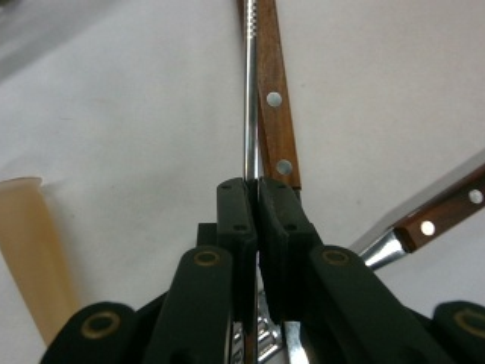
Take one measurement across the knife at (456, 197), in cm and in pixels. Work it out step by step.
Actual span ≈ 1.4 cm
Endpoints: (449, 186), (468, 215)
Span in the image = √((468 - 449)² + (215 - 186)²) = 35 px
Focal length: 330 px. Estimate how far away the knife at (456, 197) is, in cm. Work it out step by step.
Depth = focal length · actual span / span in the image = 330 · 1.4 / 35 = 13.2 cm
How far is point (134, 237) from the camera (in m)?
0.128
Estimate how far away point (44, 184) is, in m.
0.126
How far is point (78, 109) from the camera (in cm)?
13.1
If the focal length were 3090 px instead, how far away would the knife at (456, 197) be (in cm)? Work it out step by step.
Depth = focal length · actual span / span in the image = 3090 · 1.4 / 35 = 123.6 cm
